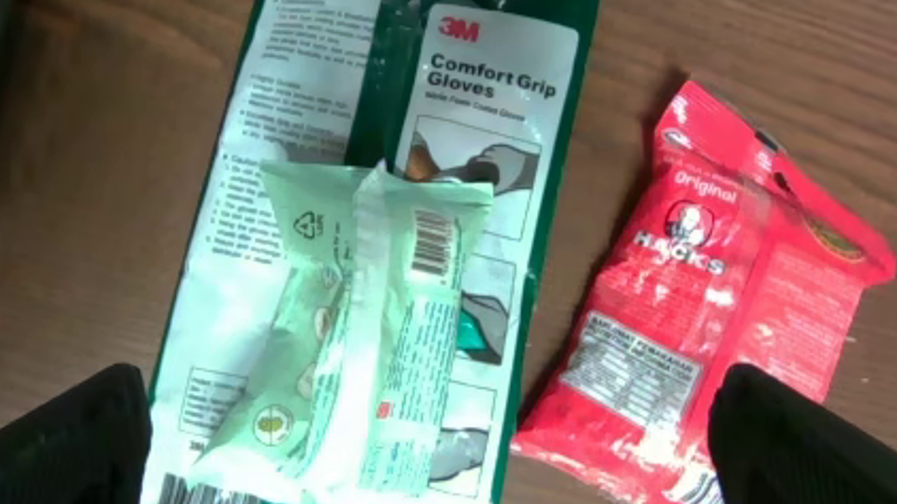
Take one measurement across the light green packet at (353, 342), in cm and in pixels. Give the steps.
Actual size ≈ 6.8 cm
Edges: (272, 323), (452, 365)
Size in the image = sqrt((452 - 272)^2 + (365 - 323)^2) = 185 px
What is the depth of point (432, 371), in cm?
23.4
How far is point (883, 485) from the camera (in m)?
0.063
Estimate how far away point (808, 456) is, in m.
0.073
